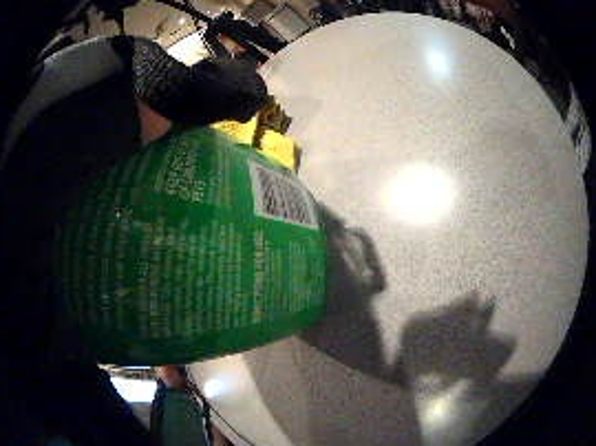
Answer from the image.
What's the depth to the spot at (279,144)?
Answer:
148 mm
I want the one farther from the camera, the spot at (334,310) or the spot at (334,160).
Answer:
The spot at (334,160)
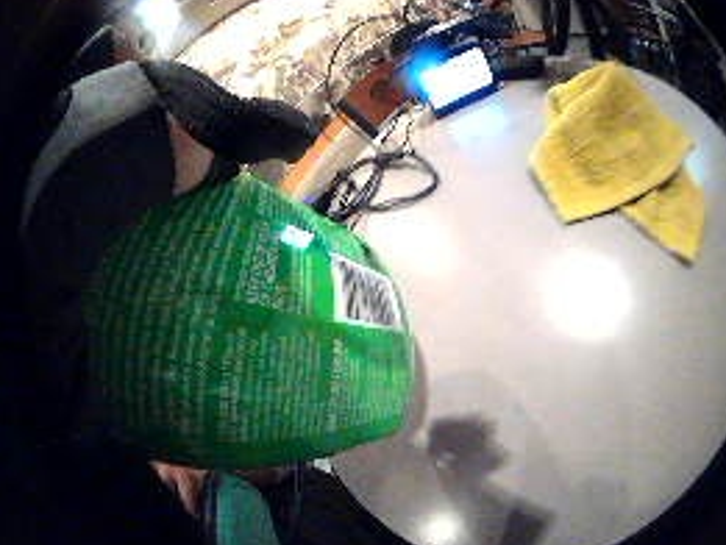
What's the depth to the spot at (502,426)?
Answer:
124 mm
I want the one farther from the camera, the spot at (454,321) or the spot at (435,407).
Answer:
The spot at (454,321)
